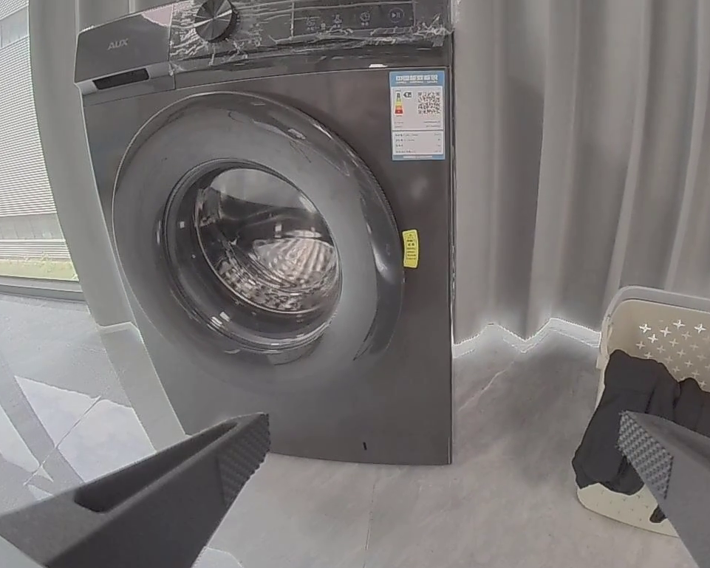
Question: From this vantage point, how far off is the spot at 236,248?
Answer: 0.686 metres

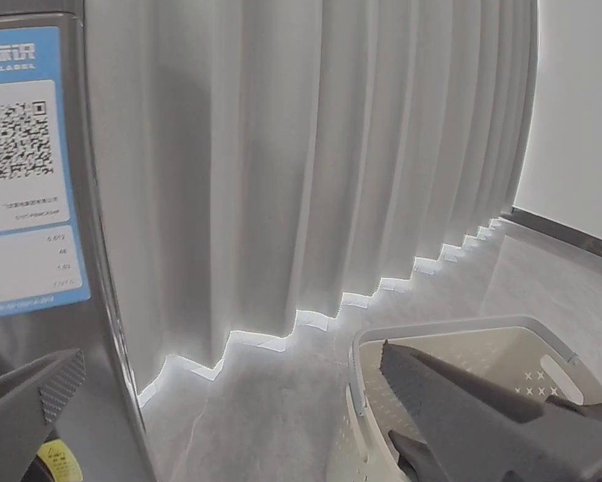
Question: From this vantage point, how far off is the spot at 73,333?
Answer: 0.119 metres

